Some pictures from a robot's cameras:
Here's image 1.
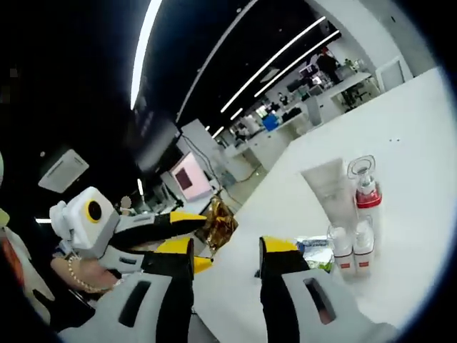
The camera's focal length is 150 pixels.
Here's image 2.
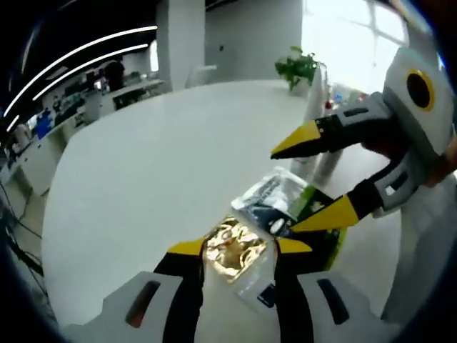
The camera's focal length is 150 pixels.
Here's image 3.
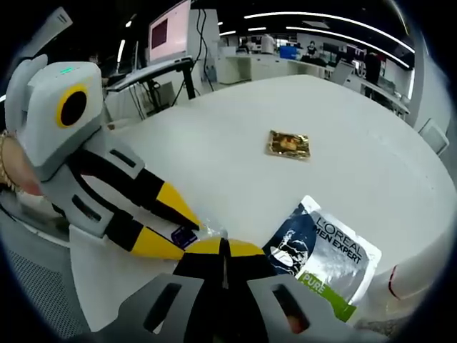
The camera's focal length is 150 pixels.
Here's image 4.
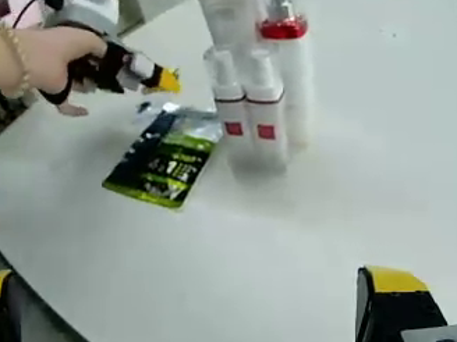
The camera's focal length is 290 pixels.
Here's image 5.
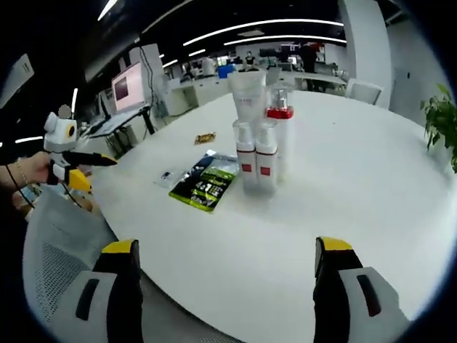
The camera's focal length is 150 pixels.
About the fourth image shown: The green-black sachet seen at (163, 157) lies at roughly 13.0 inches from the camera.
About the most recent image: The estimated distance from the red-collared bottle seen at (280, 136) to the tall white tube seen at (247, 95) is 3.2 inches.
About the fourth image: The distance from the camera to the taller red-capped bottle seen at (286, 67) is 9.4 inches.
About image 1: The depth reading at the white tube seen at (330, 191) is 6.1 inches.
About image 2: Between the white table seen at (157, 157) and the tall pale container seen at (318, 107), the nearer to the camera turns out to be the tall pale container.
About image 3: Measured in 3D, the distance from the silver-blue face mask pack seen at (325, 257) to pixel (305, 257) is 0.8 inches.
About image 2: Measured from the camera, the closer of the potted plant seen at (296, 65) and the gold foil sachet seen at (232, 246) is the gold foil sachet.
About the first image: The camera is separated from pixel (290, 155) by 34.4 inches.
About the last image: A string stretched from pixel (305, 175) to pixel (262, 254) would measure 6.8 inches.
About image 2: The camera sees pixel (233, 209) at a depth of 7.9 inches.
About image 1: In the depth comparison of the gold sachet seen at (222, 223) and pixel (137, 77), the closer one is the gold sachet seen at (222, 223).
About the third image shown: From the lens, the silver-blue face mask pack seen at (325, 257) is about 3.7 inches away.
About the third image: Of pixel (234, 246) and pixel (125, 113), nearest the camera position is pixel (234, 246).
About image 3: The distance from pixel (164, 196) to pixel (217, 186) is 2.7 inches.
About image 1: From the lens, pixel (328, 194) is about 6.2 inches away.
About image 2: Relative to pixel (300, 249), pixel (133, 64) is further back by 117.9 inches.
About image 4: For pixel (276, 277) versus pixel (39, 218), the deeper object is pixel (39, 218).
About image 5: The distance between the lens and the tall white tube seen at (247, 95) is 8.4 inches.
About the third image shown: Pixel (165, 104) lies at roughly 66.7 inches from the camera.
